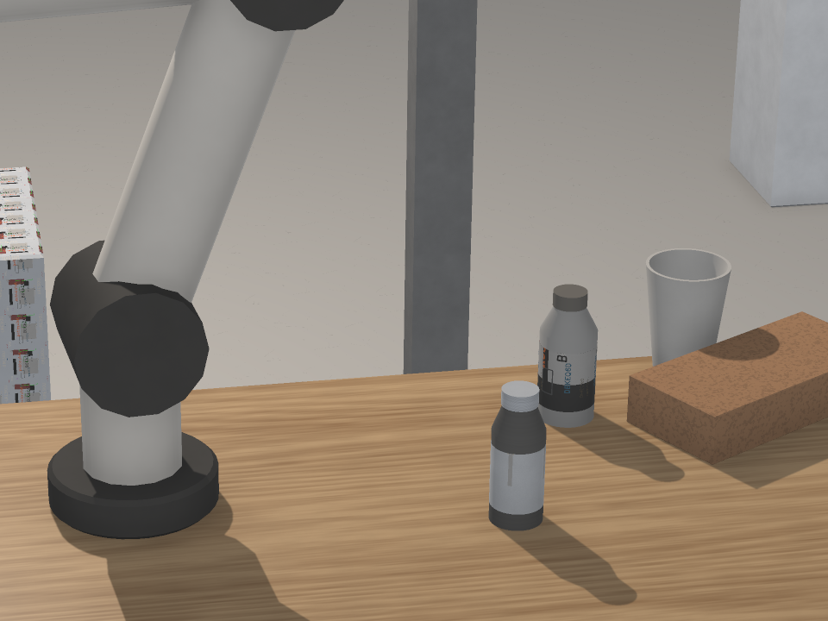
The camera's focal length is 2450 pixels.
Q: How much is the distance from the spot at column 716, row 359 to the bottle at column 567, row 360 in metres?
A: ~0.14 meters
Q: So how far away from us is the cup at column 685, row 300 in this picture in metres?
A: ~2.19 meters
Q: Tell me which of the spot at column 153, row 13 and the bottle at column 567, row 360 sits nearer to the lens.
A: the bottle at column 567, row 360
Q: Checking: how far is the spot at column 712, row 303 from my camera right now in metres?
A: ~2.20 meters
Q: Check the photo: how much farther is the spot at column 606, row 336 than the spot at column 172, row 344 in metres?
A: ~2.29 meters
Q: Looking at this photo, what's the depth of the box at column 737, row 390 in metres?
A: ~2.10 meters
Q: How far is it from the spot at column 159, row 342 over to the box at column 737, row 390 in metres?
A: ~0.52 meters
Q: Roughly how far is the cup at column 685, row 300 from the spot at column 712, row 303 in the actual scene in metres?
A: ~0.03 meters
